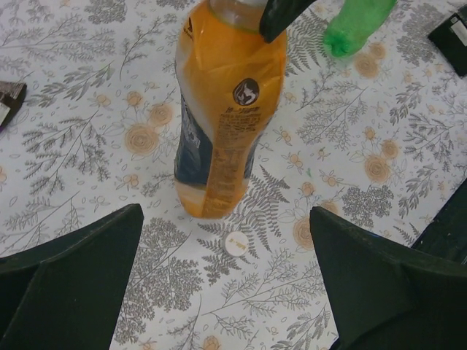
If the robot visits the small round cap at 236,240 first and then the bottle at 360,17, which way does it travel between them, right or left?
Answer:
right
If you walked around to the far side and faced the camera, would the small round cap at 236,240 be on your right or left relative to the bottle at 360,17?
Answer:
right
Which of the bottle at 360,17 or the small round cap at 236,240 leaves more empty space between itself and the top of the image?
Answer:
the small round cap
